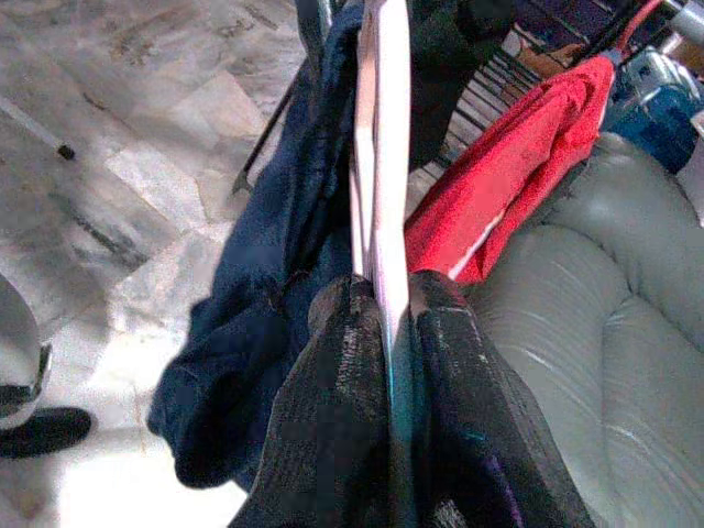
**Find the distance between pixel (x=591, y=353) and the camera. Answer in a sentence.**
Pixel (x=591, y=353) sits about 665 millimetres away.

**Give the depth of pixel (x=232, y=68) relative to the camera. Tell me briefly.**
1374 millimetres, roughly.

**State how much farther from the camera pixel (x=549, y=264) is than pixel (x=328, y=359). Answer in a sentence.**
I'd say 699 millimetres.

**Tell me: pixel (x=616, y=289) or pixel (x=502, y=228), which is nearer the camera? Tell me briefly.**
Going with pixel (x=502, y=228).

